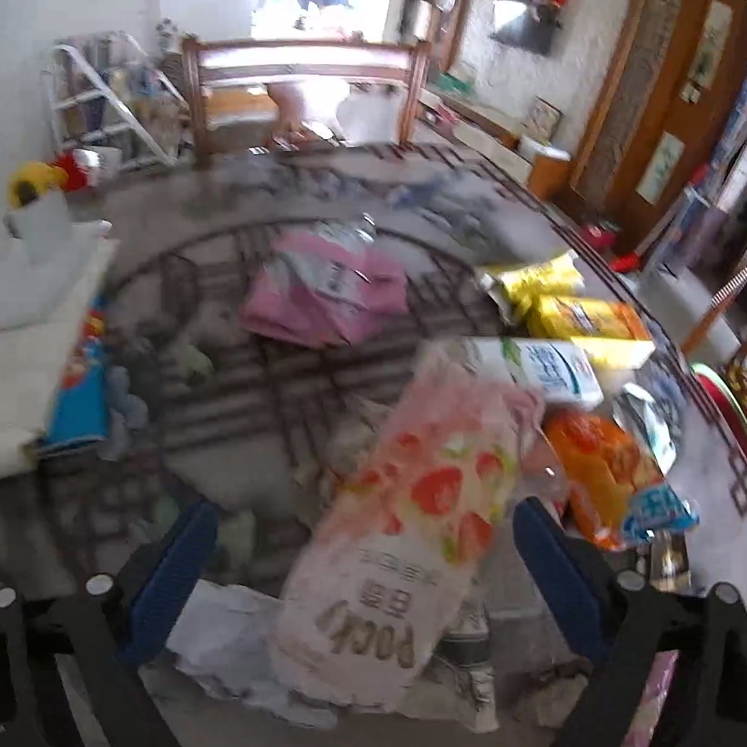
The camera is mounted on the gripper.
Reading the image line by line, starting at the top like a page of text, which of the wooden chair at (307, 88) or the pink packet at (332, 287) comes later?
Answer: The pink packet
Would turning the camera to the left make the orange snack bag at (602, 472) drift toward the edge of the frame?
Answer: Yes
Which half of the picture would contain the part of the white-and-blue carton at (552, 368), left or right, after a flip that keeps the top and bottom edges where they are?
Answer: Left
